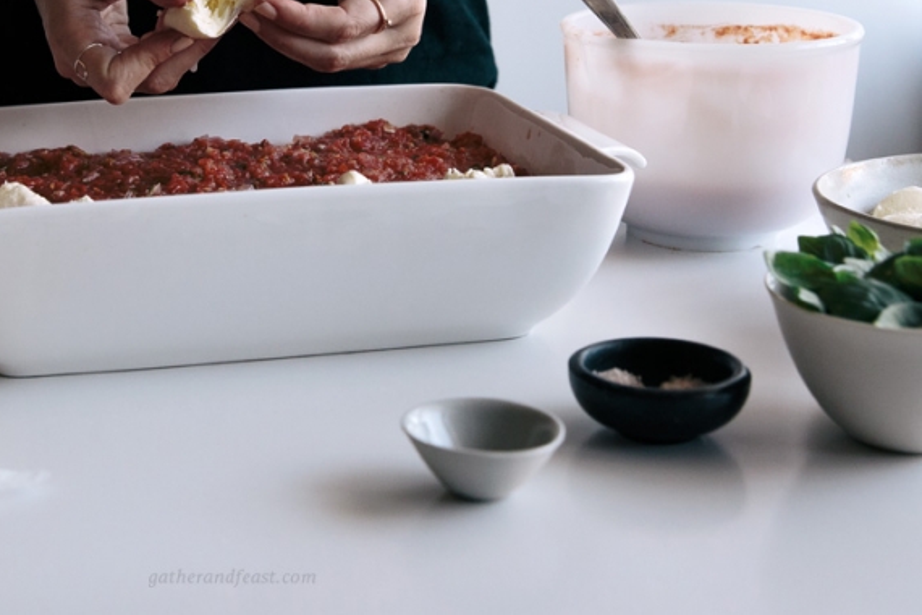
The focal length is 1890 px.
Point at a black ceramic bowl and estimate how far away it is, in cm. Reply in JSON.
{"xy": [659, 387], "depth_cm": 82.1}
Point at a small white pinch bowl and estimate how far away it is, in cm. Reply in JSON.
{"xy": [482, 444], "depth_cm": 79.0}
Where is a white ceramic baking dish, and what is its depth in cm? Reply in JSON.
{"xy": [246, 235], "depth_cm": 86.9}
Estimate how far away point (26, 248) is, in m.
0.857
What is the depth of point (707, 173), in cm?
107.6
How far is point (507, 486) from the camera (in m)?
0.772
